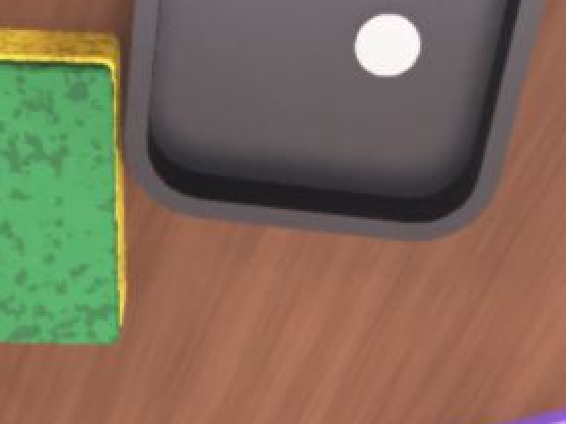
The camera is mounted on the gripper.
Question: Need depth of the coin located at (386, 43) from the camera. In m, please.
Answer: 0.392 metres

Question: Is pixel (339, 167) more than 0.18 metres from where the picture was taken?
Answer: yes

Question: what is distance of the sponge located at (13, 183) to the camera
In m, please.
Answer: 0.386 metres

Question: How far is pixel (554, 45) away from the sponge located at (13, 183) in m?
Answer: 0.157 metres

